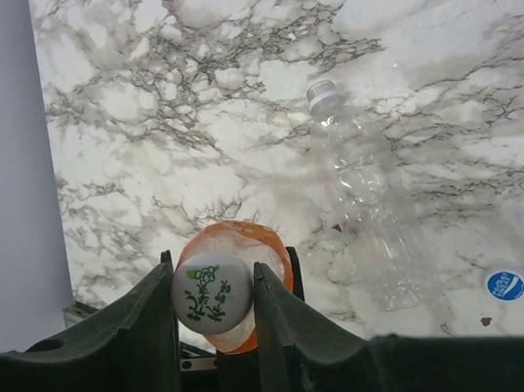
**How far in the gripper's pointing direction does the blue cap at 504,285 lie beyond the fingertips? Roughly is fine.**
~79 mm.

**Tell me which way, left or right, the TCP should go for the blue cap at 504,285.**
Right.

